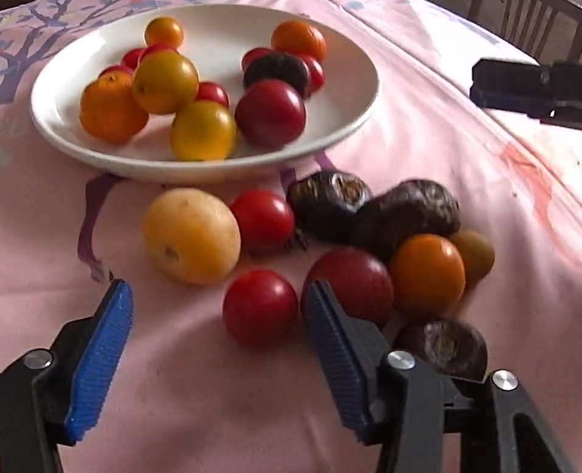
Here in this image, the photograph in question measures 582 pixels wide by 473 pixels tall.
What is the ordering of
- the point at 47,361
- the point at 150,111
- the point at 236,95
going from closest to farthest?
the point at 47,361, the point at 150,111, the point at 236,95

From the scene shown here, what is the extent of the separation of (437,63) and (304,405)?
37.0 centimetres

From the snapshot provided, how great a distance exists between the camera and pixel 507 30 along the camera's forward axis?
791mm

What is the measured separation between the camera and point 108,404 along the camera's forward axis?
0.12m

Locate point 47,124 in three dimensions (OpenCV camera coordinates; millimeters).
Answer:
(-143, -65, 180)

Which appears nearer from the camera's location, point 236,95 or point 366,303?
point 366,303

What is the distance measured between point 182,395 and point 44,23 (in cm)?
53.1

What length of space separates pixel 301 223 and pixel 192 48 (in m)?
0.23

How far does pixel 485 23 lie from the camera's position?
0.82 meters

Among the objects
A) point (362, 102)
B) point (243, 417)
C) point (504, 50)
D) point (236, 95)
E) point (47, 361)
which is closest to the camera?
point (47, 361)

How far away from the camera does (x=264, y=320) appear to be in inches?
5.46

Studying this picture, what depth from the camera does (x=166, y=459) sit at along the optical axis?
11.3 centimetres

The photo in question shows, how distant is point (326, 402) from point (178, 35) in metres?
0.30

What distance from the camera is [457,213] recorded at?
18.8 cm

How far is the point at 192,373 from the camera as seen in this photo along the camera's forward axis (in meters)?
0.14

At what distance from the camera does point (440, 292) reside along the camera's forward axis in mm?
146

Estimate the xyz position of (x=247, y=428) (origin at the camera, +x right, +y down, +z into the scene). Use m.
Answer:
(-0.013, 0.073, 0.127)

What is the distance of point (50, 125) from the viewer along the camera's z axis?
185 mm

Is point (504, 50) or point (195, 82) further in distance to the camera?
point (504, 50)

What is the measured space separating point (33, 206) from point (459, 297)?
0.741 feet

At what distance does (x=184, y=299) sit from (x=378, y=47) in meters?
0.35

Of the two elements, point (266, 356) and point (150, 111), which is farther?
point (150, 111)

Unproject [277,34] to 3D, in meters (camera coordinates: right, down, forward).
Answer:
(-0.005, -0.156, 0.262)
